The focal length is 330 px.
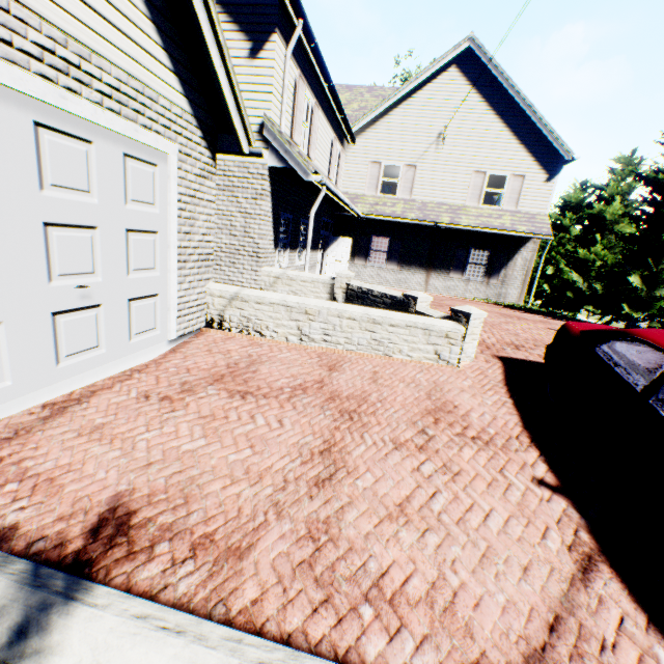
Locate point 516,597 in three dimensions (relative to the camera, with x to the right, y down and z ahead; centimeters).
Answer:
(147, 211, 264)

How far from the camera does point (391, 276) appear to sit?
1783cm

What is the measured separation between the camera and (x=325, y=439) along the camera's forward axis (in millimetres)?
3857

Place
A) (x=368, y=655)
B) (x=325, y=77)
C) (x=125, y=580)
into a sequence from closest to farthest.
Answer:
(x=368, y=655), (x=125, y=580), (x=325, y=77)

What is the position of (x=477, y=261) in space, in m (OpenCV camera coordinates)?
(9.01, -4.33, 20.52)

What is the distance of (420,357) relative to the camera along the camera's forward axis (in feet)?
19.2

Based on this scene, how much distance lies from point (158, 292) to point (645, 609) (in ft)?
21.2

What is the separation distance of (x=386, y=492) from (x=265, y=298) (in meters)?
4.03

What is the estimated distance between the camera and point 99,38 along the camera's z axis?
3.50 meters

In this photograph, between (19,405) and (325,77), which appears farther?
(325,77)

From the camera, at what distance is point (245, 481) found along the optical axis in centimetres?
321

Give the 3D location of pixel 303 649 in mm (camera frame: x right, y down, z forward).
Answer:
(-181, 2019, 2107)

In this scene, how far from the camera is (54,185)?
337 cm

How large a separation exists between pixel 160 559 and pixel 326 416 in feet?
7.39

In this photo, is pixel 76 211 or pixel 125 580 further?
pixel 76 211

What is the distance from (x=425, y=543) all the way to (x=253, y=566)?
4.79 feet

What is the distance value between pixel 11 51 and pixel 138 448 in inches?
147

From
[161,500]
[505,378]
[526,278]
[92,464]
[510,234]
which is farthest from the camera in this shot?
[526,278]

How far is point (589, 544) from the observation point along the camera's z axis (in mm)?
3174

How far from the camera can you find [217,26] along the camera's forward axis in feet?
14.4

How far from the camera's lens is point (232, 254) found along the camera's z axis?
873 centimetres

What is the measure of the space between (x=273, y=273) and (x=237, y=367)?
13.2 ft

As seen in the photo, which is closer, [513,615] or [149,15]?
[513,615]
